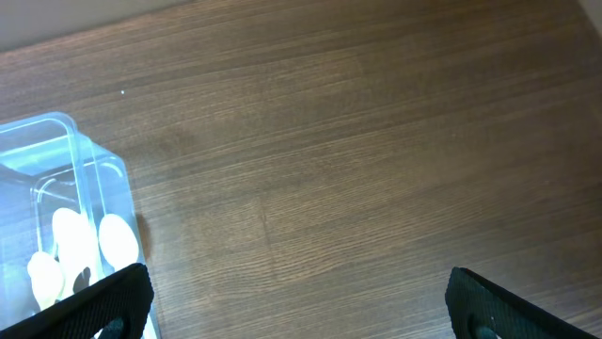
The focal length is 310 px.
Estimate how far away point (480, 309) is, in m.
0.078
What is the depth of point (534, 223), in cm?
34.1
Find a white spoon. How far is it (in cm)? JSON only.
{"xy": [44, 271], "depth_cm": 31.3}
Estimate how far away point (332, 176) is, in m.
0.356
